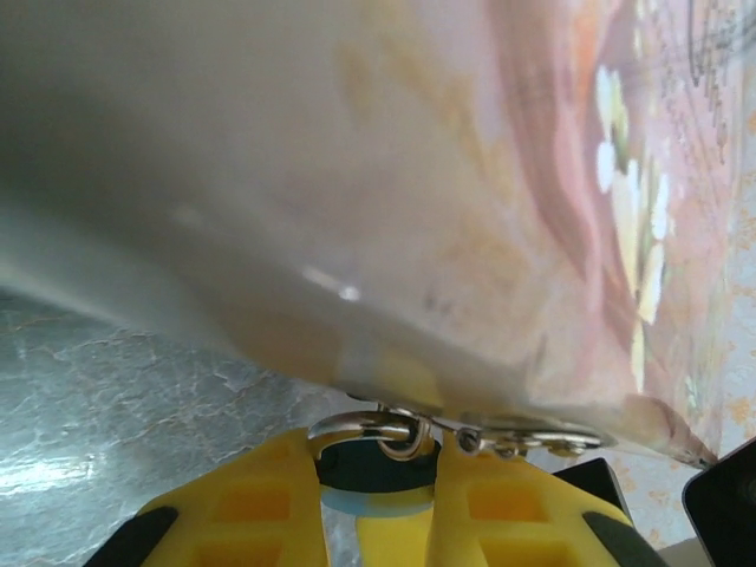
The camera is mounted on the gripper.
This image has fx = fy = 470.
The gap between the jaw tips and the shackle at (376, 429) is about 1.4 cm.
